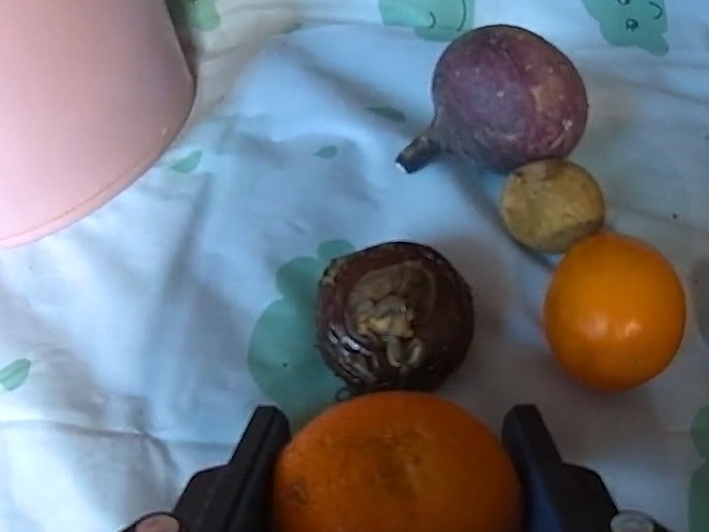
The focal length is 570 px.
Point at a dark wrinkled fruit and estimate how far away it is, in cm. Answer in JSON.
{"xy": [392, 319], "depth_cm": 12.2}
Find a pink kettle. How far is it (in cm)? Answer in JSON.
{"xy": [13, 28], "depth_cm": 13.5}
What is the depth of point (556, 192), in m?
0.14
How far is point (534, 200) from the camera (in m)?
0.14
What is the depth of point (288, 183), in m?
0.18
